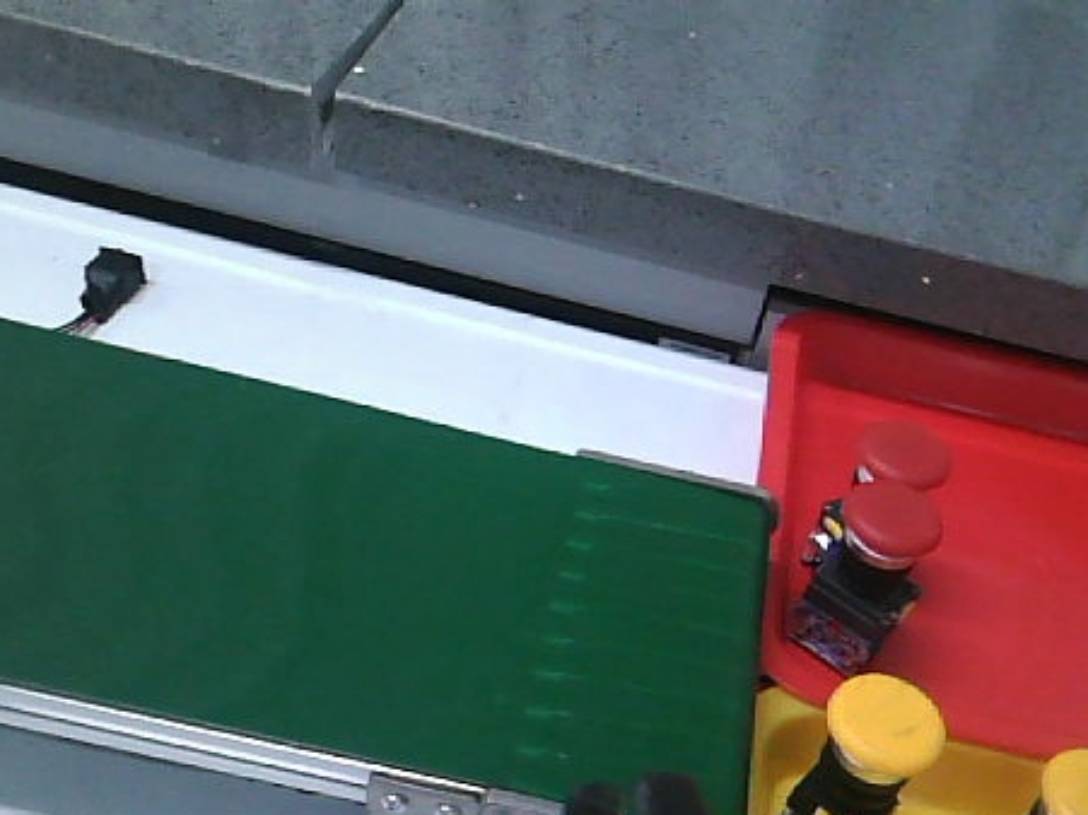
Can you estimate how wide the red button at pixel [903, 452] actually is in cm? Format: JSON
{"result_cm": 3.6}
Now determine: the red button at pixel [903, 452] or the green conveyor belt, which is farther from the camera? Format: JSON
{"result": "red button"}
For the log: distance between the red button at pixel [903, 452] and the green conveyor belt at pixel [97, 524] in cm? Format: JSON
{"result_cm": 29.2}
